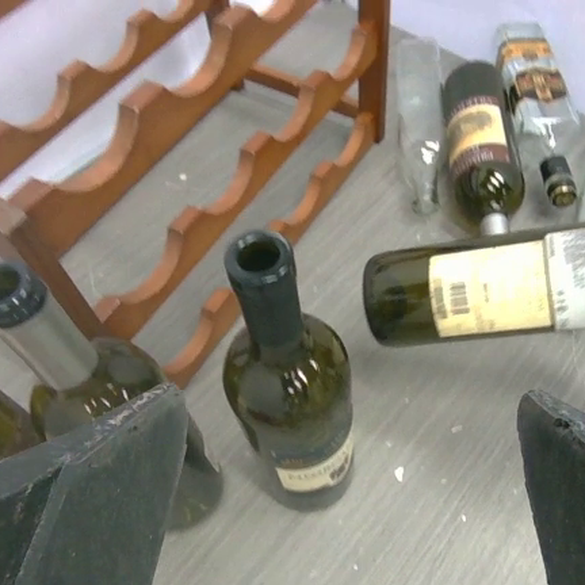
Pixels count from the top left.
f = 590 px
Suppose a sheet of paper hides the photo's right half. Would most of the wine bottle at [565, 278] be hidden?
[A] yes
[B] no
A
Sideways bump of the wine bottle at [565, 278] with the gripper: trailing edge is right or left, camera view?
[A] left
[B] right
A
